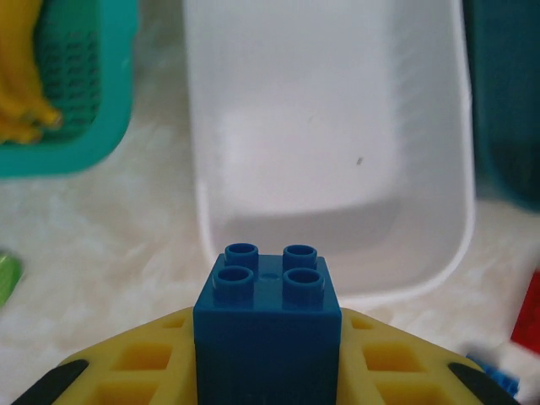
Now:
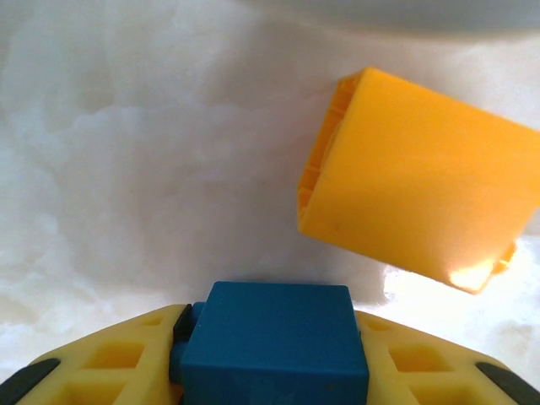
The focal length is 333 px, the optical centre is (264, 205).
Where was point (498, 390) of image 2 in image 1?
on the gripper
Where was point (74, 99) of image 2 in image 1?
[169, 277]
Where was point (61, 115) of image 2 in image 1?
[162, 282]
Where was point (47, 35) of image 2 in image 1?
[166, 255]
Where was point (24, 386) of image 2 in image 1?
on the gripper
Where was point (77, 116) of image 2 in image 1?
[168, 283]
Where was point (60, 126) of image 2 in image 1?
[160, 286]
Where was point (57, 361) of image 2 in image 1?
on the gripper
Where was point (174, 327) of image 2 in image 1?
on the gripper
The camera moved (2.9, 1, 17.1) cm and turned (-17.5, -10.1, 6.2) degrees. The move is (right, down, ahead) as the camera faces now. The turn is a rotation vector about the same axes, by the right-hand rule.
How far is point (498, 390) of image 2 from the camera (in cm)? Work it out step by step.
Match in image 1: it moves with the camera, so can't triangulate
Estimated depth ~ 5.5 cm
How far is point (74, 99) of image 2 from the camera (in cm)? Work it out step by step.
Match in image 1: (169, 277)
Lens distortion: small
With the camera's turn undone = (169, 277) rotated by (17.5, 10.1, -6.2) degrees = (234, 180)
Shift in x = 234 - 74 = 160 px
Pixels from centre = 234 - 264 = -30 px
Depth = (focal length * move right - pixels from centre * move ahead) / shift = (333 * 2.9 - (-30) * 17.1) / 160 = (965.7 - (-513)) / 160 = 1478.7 / 160 = 9.2 cm
